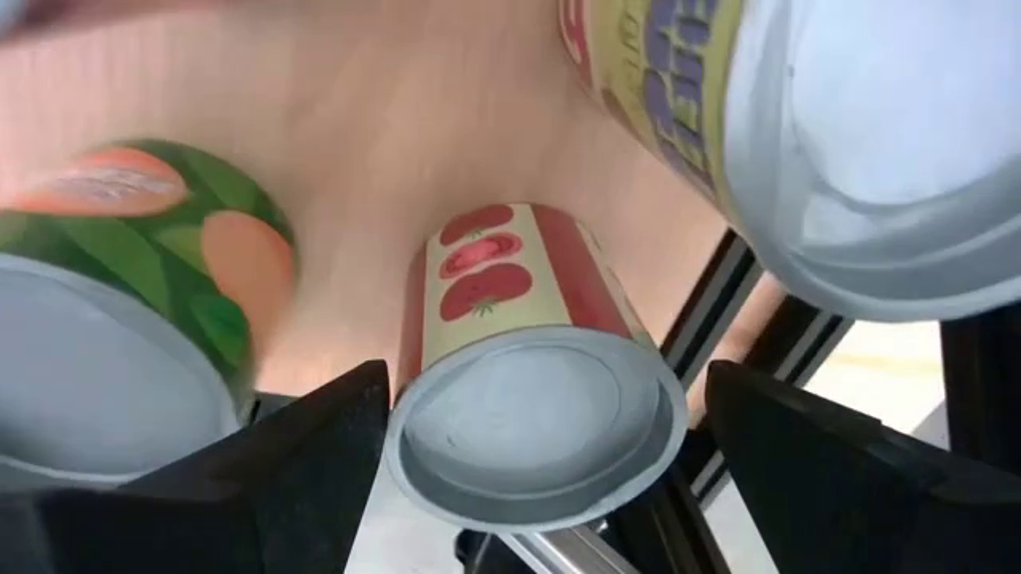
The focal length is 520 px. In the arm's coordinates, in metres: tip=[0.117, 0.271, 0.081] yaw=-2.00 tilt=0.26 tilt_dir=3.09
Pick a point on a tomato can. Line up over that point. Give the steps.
Tomato can: pixel (535, 405)
Spot straight below the gripper: (556, 379)
Gap right in the image: about -0.004 m
Gap up in the image: about -0.007 m
Image right, in the arm's axes = (cos(yaw), sin(yaw)) = (cos(-2.00), sin(-2.00)) = (-0.416, -0.909)
Image up, in the arm's axes = (-sin(yaw), cos(yaw)) = (0.909, -0.416)
Move = gap right * image right + gap up * image up = -0.004 * (-0.416, -0.909) + (-0.007) * (0.909, -0.416) = (-0.005, 0.007) m
Goal = tip + move = (0.117, 0.271) + (-0.005, 0.007) = (0.112, 0.278) m
Length of the move = sqrt((-0.005)^2 + 0.007^2) = 0.009 m
Lined up to begin with (within 0.02 m)? 0.009 < 0.02, so yes
